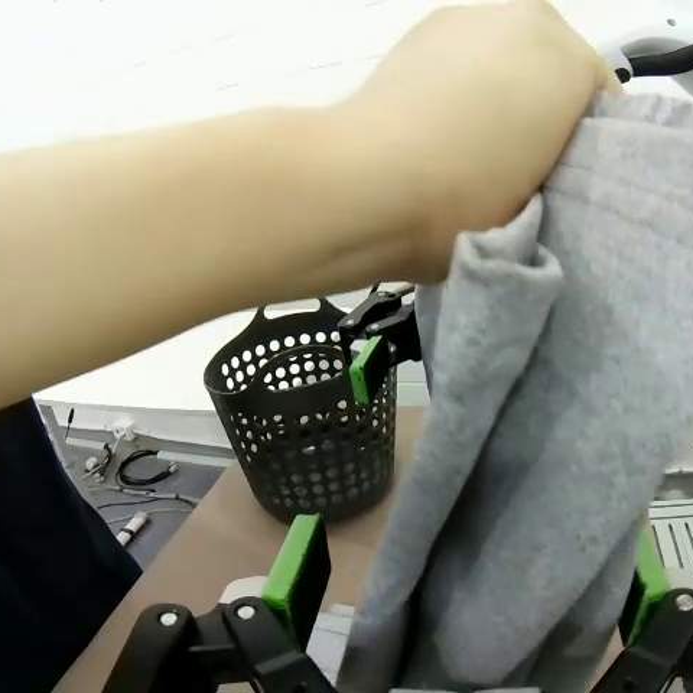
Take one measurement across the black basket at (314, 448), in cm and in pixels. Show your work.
True size: about 28.1 cm
Opposite edges: (274, 320), (359, 511)
Size in pixels = sqrt((359 - 274)^2 + (511 - 320)^2) = 209 px
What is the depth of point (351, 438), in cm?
57.7
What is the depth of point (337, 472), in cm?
58.8
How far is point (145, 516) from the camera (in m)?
1.841
